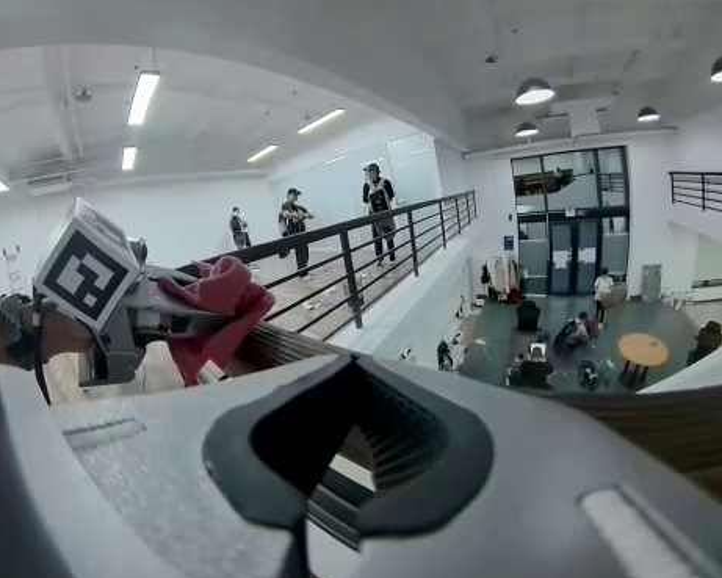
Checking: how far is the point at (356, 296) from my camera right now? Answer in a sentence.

The estimated depth of the point at (356, 296) from the camera is 1.91 meters.

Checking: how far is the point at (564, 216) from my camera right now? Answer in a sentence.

The estimated depth of the point at (564, 216) from the camera is 5.42 meters.

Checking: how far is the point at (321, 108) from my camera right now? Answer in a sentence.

The estimated depth of the point at (321, 108) from the camera is 4.29 meters.

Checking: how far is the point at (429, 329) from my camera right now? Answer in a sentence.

The estimated depth of the point at (429, 329) from the camera is 3.07 meters.

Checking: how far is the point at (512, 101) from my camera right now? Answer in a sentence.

The estimated depth of the point at (512, 101) from the camera is 4.17 meters.

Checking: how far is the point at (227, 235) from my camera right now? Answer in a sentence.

The estimated depth of the point at (227, 235) from the camera is 6.13 meters.

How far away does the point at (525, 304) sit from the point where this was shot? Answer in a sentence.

Looking through the camera, the point at (525, 304) is about 4.60 meters away.

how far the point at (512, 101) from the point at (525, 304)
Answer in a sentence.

The direct distance between the point at (512, 101) and the point at (525, 304) works out to 5.04 meters.

